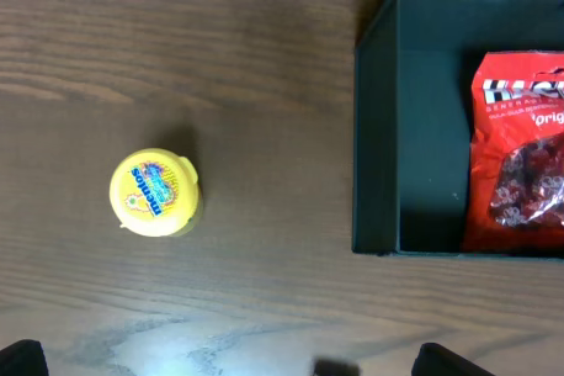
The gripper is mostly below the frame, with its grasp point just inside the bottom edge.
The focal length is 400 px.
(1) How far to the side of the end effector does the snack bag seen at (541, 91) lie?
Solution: Just about 24.1 cm to the right.
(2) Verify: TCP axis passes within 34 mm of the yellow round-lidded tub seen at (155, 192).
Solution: Nope
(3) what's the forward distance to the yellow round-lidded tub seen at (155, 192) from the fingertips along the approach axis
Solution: Around 16.2 cm forward.
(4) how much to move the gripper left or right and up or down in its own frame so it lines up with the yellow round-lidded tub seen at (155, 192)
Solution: Shift 4.3 cm to the left and 2.2 cm down.
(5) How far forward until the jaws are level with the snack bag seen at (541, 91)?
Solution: 24.4 cm from the fingertips.
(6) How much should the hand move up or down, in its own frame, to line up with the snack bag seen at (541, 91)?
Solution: For the arm to point straight at the snack bag seen at (541, 91), its up/down shift in the gripper frame is 2.9 cm up.
